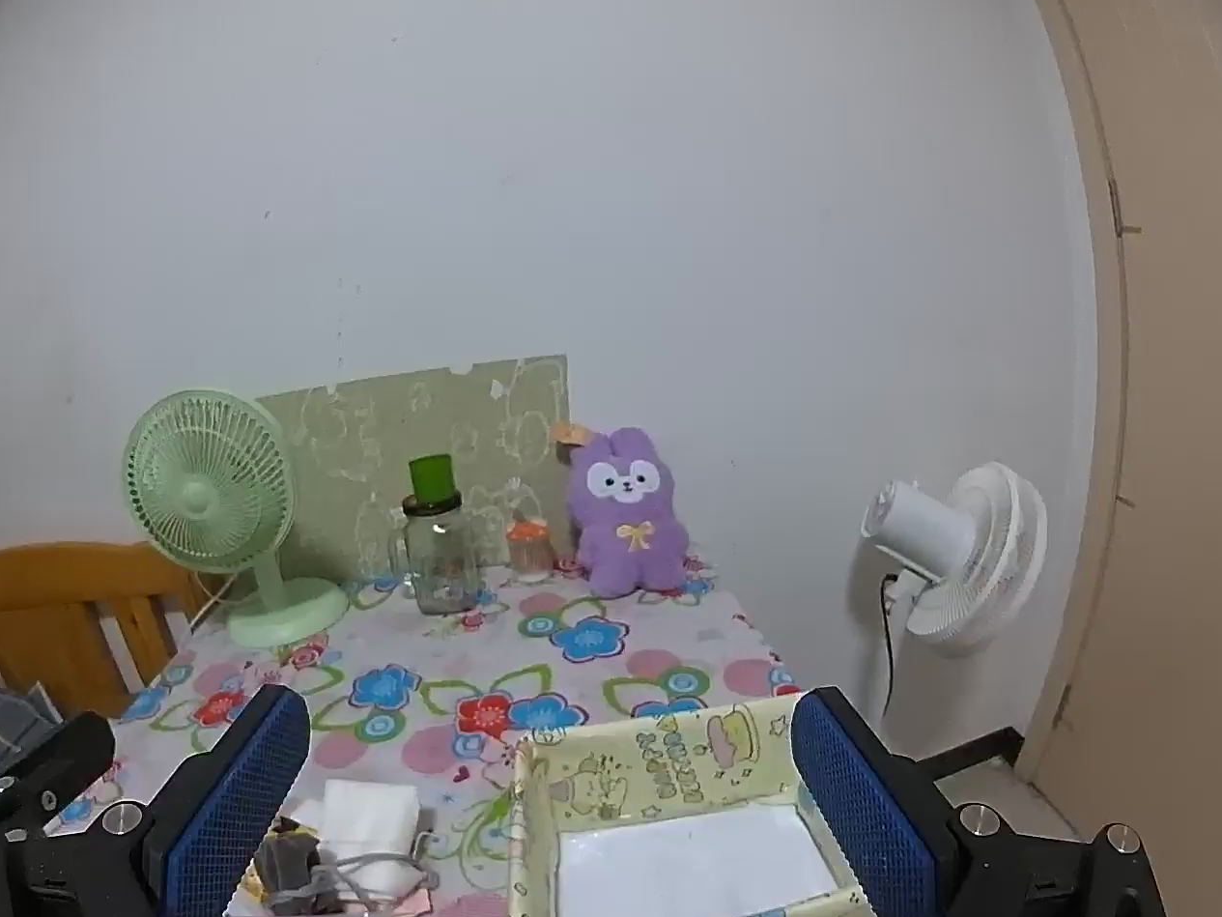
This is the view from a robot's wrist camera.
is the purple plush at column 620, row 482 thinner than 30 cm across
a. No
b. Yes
b
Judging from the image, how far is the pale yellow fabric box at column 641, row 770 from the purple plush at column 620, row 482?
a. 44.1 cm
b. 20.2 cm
a
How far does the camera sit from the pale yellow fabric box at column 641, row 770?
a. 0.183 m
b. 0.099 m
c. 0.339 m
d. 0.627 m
c
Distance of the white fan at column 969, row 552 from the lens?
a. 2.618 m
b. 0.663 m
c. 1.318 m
b
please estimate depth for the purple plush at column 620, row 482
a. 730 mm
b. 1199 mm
a
